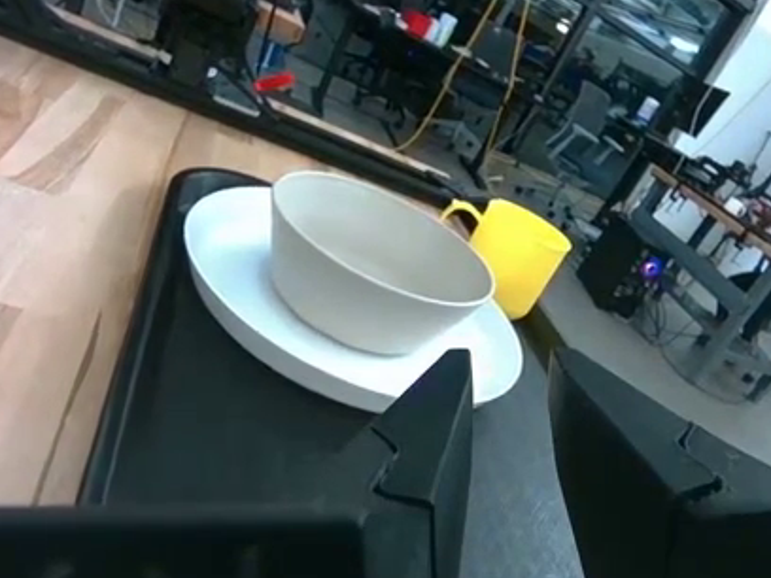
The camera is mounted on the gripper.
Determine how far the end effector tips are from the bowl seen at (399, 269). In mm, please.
About 401 millimetres.
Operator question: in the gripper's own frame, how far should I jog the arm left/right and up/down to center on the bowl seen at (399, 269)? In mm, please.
63 millimetres to the left; 116 millimetres down.
